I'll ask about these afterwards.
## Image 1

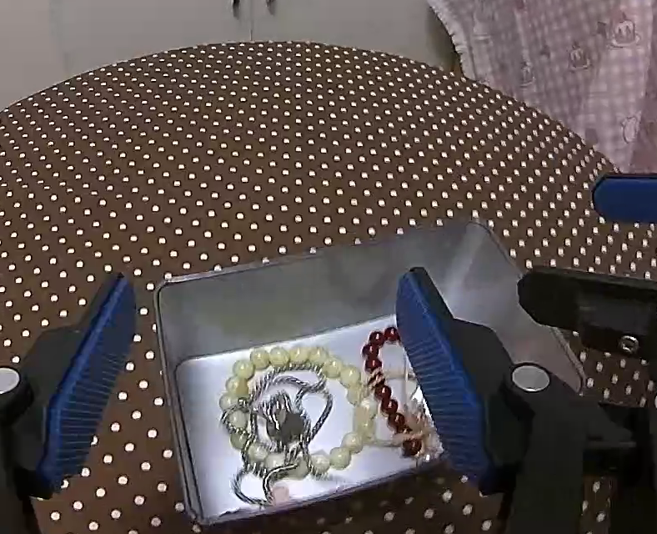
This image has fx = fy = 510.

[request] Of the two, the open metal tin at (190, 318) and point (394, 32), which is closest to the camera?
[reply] The open metal tin at (190, 318)
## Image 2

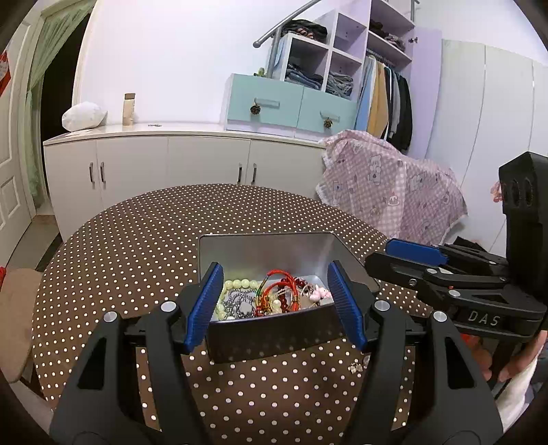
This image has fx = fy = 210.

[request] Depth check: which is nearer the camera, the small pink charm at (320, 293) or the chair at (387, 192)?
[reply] The small pink charm
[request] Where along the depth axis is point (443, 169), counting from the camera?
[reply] Approximately 95.8 cm
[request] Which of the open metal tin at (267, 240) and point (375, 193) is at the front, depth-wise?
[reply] The open metal tin at (267, 240)
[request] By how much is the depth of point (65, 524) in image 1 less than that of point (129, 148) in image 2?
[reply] 56.6 cm
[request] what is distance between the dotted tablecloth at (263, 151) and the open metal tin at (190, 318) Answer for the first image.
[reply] Approximately 16.7 cm
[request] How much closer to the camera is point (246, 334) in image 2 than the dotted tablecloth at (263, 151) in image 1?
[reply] 22.1 cm
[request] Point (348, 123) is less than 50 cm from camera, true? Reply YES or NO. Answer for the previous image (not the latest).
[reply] YES
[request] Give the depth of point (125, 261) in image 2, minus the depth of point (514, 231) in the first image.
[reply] -10.4 cm
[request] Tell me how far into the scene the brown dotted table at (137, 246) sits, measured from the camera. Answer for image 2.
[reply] Approximately 23.5 cm
